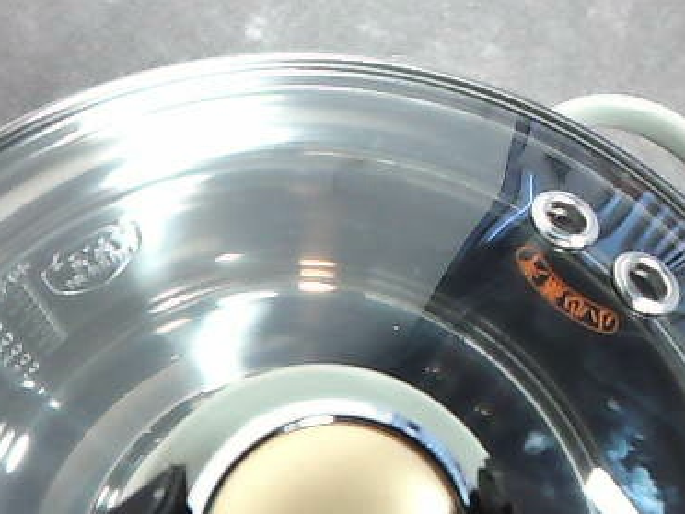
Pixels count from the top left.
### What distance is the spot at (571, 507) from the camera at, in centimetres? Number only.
22.6

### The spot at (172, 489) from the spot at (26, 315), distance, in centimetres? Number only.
9.4

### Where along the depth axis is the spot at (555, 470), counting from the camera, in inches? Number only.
8.9

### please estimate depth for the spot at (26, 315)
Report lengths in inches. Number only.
7.9

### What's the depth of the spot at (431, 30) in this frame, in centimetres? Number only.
39.2

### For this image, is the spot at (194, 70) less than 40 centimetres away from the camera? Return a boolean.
True

